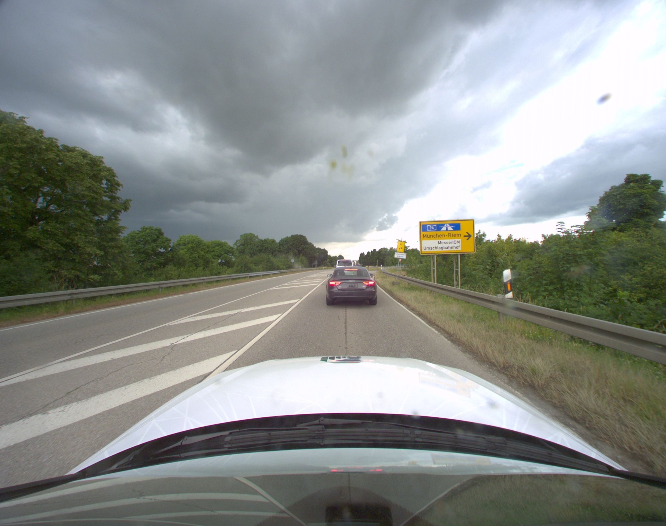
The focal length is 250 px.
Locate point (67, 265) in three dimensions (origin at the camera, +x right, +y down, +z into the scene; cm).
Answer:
(-1258, 19, 1162)

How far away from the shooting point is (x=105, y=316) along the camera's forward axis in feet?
24.9

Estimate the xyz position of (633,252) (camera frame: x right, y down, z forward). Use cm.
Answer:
(1450, -43, 1221)

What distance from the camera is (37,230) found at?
42.2 feet

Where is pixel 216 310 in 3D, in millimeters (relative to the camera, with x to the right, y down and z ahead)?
(-4080, 1618, 8374)

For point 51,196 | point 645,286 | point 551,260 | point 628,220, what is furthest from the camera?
point 628,220

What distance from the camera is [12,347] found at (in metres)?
4.75

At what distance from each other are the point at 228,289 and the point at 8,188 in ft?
32.8

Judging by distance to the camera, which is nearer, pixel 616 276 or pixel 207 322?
pixel 207 322

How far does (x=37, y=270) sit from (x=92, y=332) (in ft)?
24.0

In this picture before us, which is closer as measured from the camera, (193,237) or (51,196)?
(51,196)

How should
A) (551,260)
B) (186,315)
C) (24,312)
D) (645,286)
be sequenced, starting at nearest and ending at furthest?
(551,260), (186,315), (24,312), (645,286)

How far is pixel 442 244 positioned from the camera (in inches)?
430

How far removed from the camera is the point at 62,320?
23.1 feet

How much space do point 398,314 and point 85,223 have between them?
621 inches

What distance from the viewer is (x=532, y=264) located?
681 centimetres

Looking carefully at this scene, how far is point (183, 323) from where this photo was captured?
6551 millimetres

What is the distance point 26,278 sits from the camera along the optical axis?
29.6 feet

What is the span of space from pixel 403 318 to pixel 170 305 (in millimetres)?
8706

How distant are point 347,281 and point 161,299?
29.5ft

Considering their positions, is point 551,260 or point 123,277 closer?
point 551,260

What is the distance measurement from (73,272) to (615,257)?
26.4 meters

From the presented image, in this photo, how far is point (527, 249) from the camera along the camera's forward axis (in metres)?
19.6
